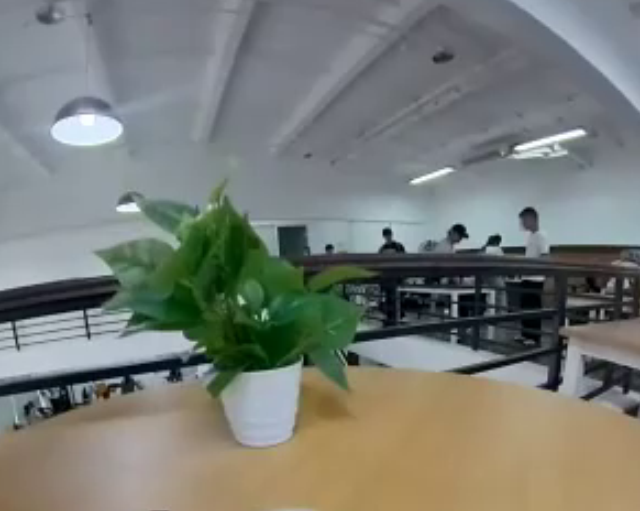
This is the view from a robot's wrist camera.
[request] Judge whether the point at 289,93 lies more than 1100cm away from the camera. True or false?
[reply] false
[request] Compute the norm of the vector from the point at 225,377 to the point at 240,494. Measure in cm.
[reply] 11.2
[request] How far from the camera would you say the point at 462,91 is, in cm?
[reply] 419.3
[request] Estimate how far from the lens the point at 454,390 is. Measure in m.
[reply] 0.491
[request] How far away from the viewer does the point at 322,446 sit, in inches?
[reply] 13.0
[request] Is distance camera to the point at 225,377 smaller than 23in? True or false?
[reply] true
